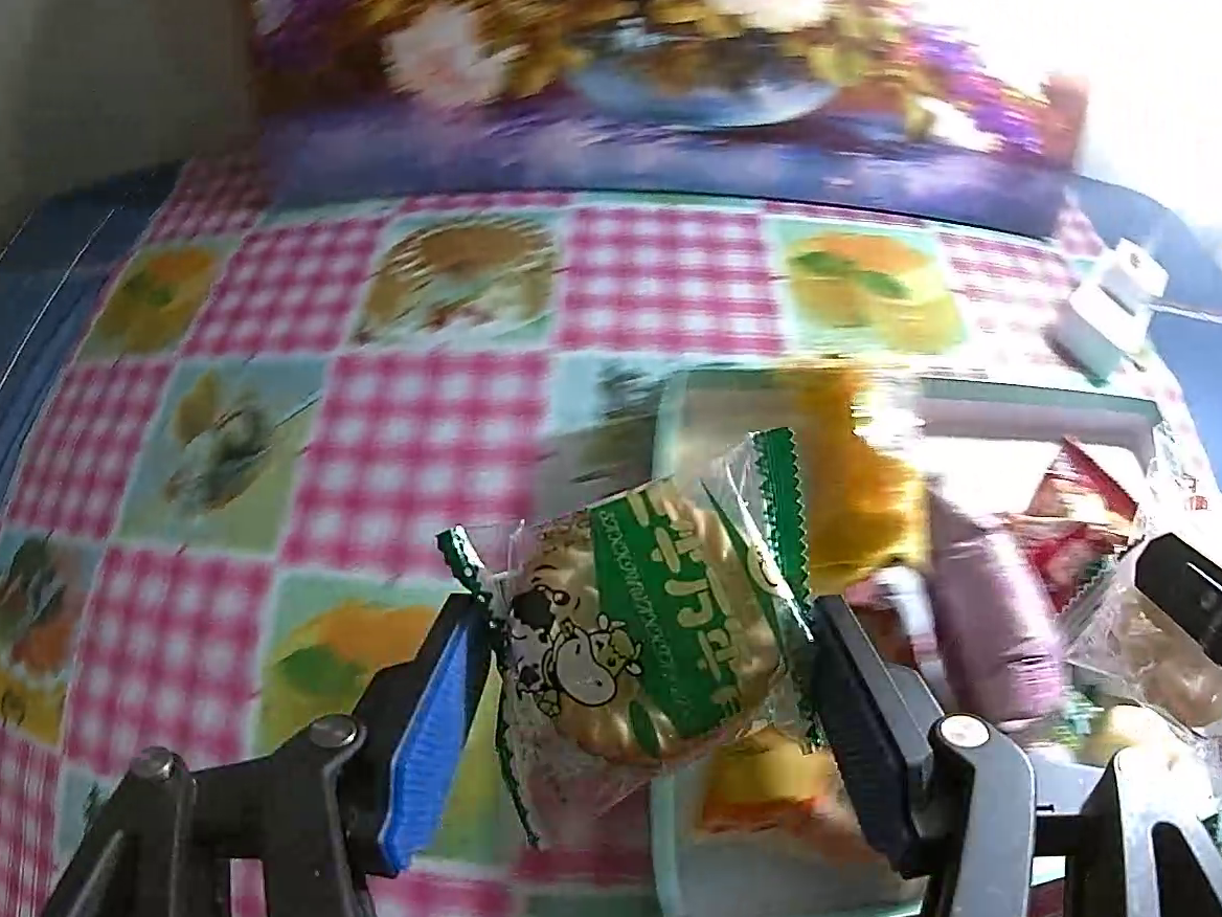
**Check whether the width of the green label at (652,566) is under 4.2 cm.
A) No
B) Yes**
B

**camera to the green label at (652,566) distance pls
A) 5 cm
B) 11 cm**
B

**Give an estimate of the overall length of the green label at (652,566).
A) 3 cm
B) 4 cm
C) 2 cm
D) 6 cm**
B

